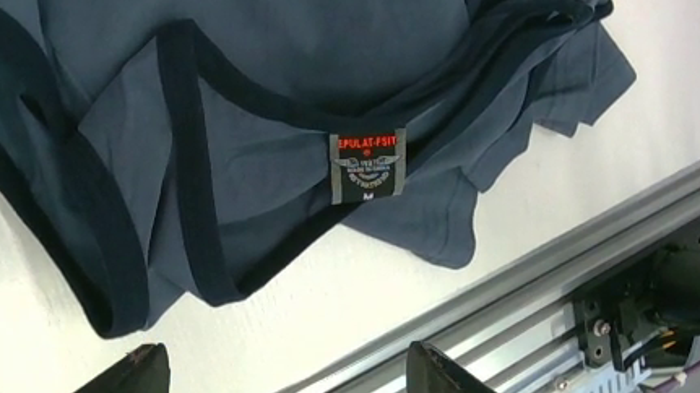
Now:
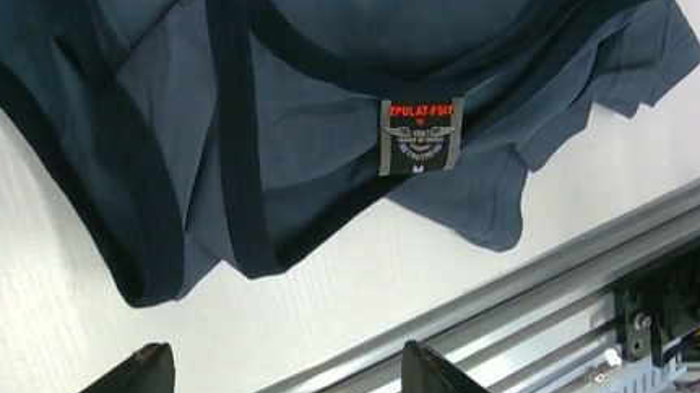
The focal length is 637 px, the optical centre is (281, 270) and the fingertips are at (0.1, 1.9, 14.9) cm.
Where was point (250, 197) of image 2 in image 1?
[206, 231]
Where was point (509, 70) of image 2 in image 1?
[446, 101]
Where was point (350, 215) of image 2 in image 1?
[307, 242]
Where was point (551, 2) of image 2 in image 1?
[479, 38]
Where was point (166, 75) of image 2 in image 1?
[123, 124]
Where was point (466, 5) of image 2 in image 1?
[402, 44]
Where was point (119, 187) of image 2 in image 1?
[85, 228]
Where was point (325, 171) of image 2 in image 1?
[280, 203]
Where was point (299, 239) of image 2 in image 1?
[260, 267]
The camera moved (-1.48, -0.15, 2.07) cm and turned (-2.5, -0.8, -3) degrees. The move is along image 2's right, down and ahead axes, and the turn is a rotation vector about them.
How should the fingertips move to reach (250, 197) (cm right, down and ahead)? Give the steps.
In image 1: (206, 231)
Lens distortion: small
Without the rotation = (206, 231) rotated by (2.5, 0.8, 3) degrees = (218, 199)
Shift in x = 218 - 250 = -32 px
Pixels from centre = 218 - 281 = -63 px
Depth = (focal length × move right - pixels from centre × move ahead) / shift = (637 × (-1.48) - (-63) × 2.07) / (-32) = (-942.76 - (-130.41)) / (-32) = -812.35 / (-32) = 25.4 cm
Right of the camera = (x - centre x) × depth / focal length = (250 - 281) × 25.4 / 637 = -1.2 cm
Down from the camera = (y - centre y) × depth / focal length = (197 - 270) × 25.4 / 637 = -2.9 cm
Offset = (right, down, depth) - fingertips = (-1.2, -2.9, 25.4) - (0.1, 1.9, 14.9) = (-1.3, -4.8, 10.5) cm
Between the fingers? no
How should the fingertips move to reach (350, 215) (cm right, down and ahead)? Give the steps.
In image 1: (307, 242)
Lens distortion: small
Without the rotation = (307, 242) rotated by (2.5, 0.8, 3) degrees = (318, 216)
Shift in x = 318 - 350 = -32 px
Pixels from centre = 318 - 281 = 37 px
Depth = (focal length × move right - pixels from centre × move ahead) / shift = (637 × (-1.48) - 37 × 2.07) / (-32) = (-942.76 - 76.59) / (-32) = -1019.35 / (-32) = 31.9 cm
Right of the camera = (x - centre x) × depth / focal length = (350 - 281) × 31.9 / 637 = 3.5 cm
Down from the camera = (y - centre y) × depth / focal length = (215 - 270) × 31.9 / 637 = -2.8 cm
Offset = (right, down, depth) - fingertips = (3.5, -2.8, 31.9) - (0.1, 1.9, 14.9) = (3.4, -4.7, 17.0) cm
Between the fingers? no
